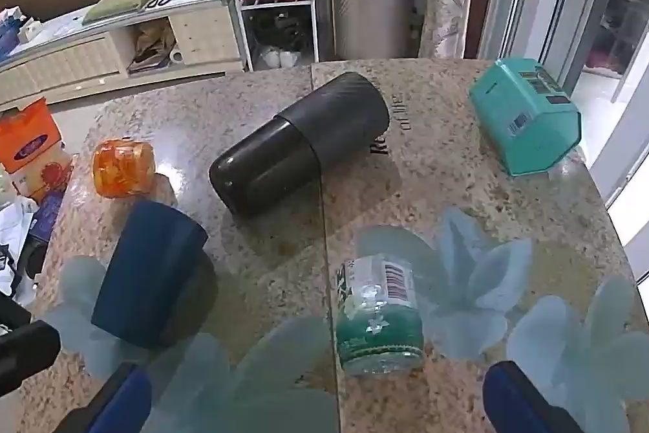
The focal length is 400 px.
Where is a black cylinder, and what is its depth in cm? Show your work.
Location: (339, 117)
Endpoints: (279, 113), (318, 174)
Size in pixels = sqrt((318 - 279)^2 + (174 - 113)^2) = 72 px
True size ≈ 6.8 cm
Distance from the camera = focal length * true size / size in pixels = 400 * 6.8 / 72 = 37.8 cm
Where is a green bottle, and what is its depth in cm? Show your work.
Location: (378, 333)
Endpoints: (336, 319), (417, 310)
Size in pixels = sqrt((417 - 336)^2 + (319 - 310)^2) = 81 px
True size ≈ 5.7 cm
Distance from the camera = focal length * true size / size in pixels = 400 * 5.7 / 81 = 28.1 cm
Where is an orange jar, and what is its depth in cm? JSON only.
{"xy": [123, 164], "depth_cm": 36.9}
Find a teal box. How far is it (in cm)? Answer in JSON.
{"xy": [529, 117], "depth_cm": 32.3}
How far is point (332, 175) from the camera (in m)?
0.408
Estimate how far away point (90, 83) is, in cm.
165.5
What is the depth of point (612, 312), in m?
0.311
